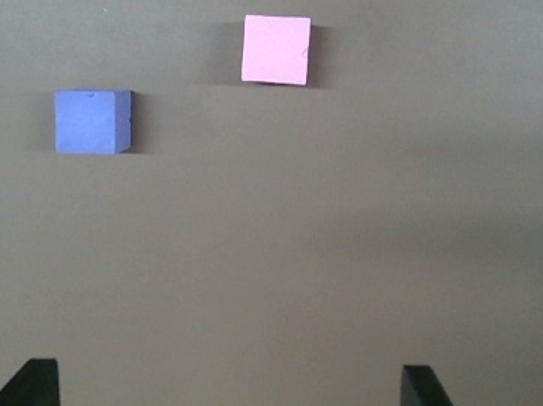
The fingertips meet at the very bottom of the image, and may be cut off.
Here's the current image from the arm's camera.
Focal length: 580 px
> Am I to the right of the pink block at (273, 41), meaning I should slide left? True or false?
false
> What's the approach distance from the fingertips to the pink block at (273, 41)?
~14.9 inches
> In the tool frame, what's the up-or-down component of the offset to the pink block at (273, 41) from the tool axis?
up by 6.0 inches
